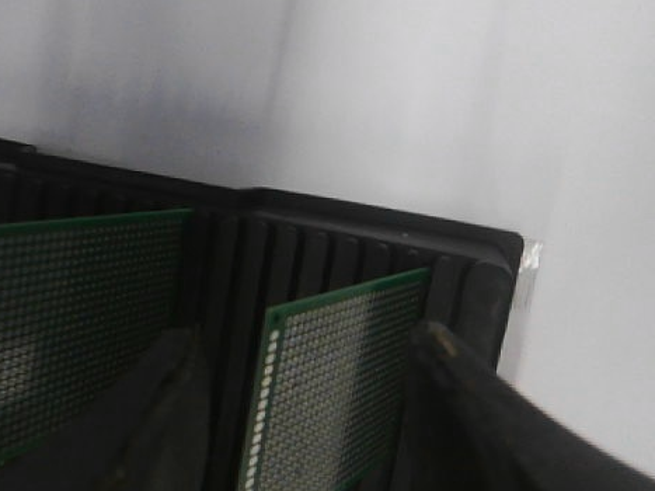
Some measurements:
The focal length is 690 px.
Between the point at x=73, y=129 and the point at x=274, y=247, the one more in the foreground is the point at x=274, y=247.
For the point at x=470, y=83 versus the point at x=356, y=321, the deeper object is the point at x=470, y=83.
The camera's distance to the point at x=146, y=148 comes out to 246 mm.
